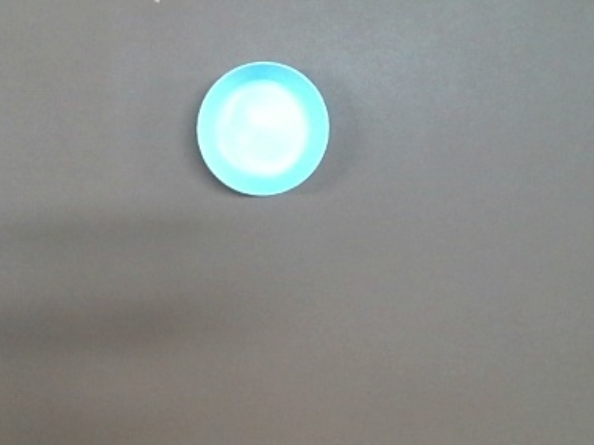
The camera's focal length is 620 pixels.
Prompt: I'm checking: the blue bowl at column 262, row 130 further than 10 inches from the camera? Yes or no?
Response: Yes.

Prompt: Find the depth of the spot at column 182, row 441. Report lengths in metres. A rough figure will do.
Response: ~0.64 metres.

